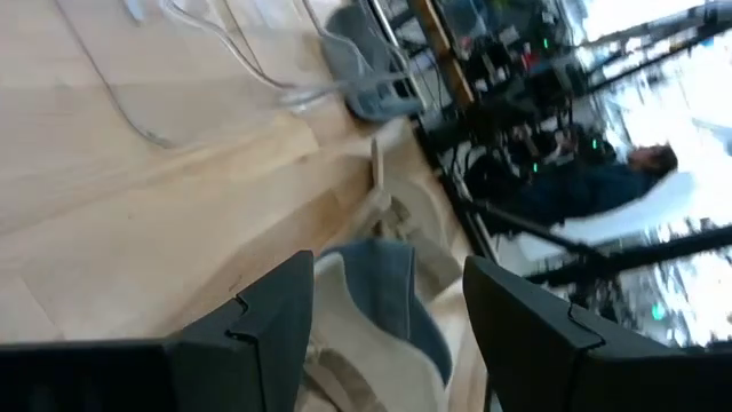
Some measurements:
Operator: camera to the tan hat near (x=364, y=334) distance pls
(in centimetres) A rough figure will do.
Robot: 32
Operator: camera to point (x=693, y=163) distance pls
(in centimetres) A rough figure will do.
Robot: 324
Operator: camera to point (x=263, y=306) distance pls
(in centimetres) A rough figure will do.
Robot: 7
